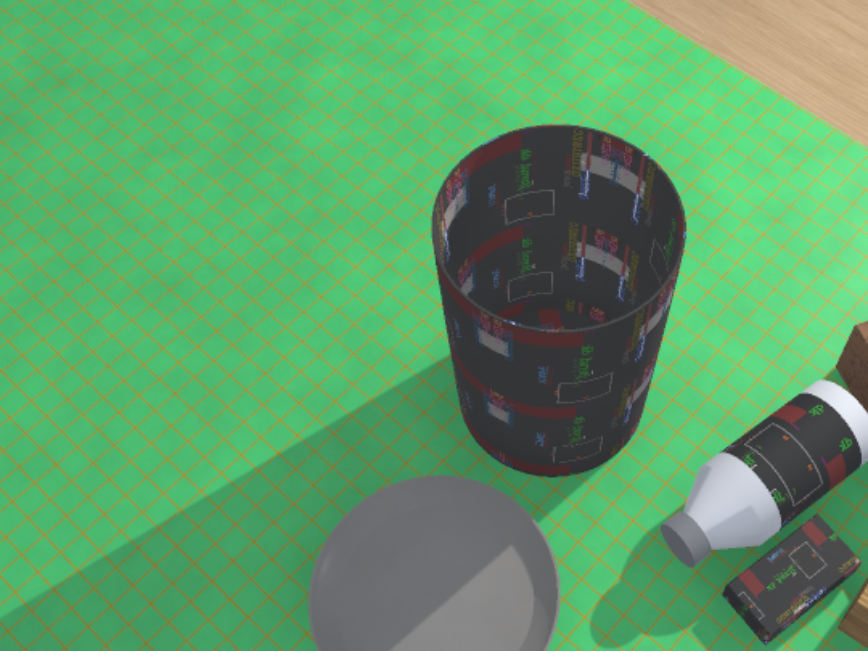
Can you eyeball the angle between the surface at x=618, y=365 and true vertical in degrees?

1

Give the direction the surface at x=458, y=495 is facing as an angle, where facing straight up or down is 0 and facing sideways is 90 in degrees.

34

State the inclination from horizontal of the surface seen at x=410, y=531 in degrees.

0

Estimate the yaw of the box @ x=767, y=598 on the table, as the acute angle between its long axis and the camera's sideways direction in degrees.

34

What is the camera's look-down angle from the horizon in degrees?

59

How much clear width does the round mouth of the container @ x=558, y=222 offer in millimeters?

130

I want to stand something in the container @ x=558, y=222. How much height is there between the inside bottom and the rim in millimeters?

184

